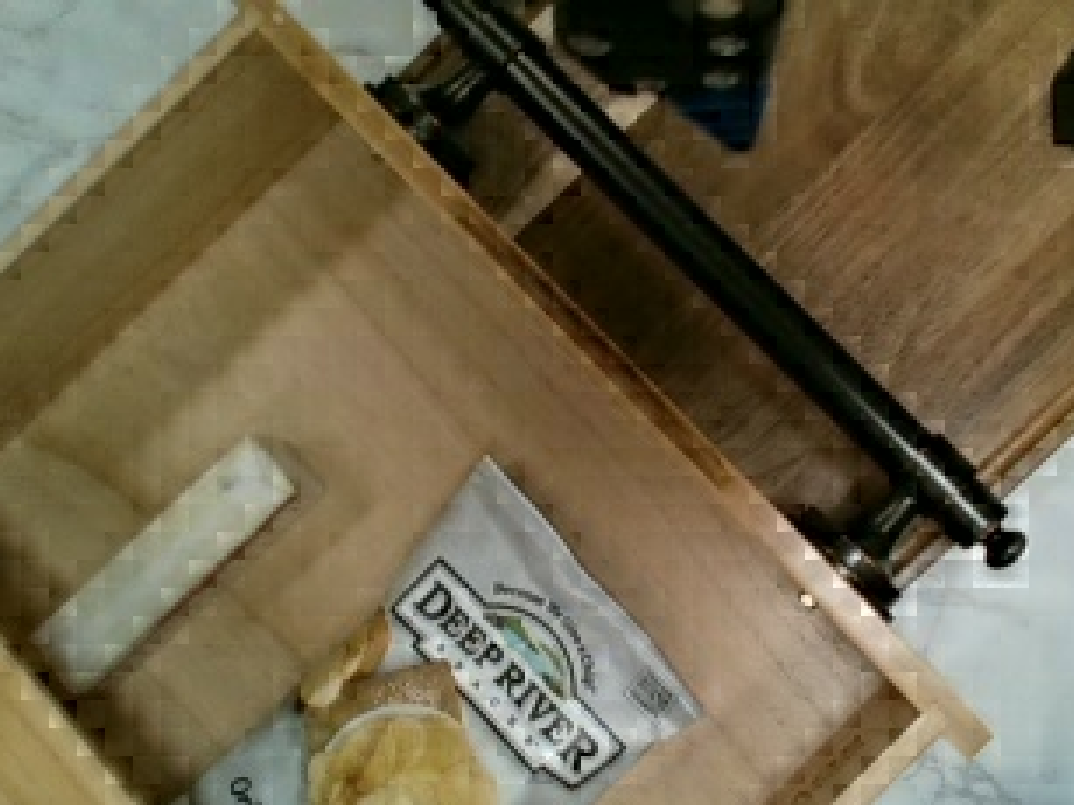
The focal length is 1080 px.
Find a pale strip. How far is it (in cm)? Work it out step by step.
Location: (166, 561)
Opposite edges: (54, 668), (276, 455)
Size in the image = sqrt((276 - 54)^2 + (668 - 455)^2) = 308 px
True size: about 11.5 cm
Distance = focal length * true size / size in the image = 1080 * 11.5 / 308 = 40.3 cm
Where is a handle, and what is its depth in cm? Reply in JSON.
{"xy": [725, 281], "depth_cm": 39.1}
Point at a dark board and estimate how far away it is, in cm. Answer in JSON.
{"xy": [1023, 229], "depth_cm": 45.3}
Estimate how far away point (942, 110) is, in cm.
46.1
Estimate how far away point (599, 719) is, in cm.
40.6
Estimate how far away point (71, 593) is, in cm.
45.4
